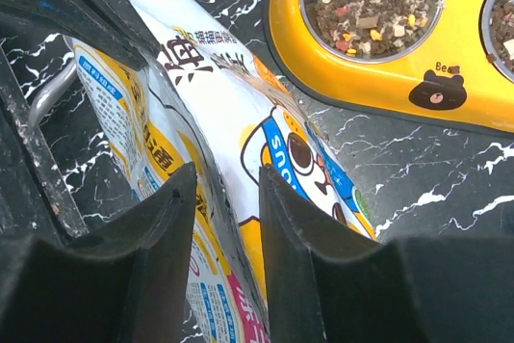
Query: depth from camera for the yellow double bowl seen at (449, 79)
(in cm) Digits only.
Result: 36
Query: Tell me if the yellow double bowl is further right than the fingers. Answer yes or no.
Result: yes
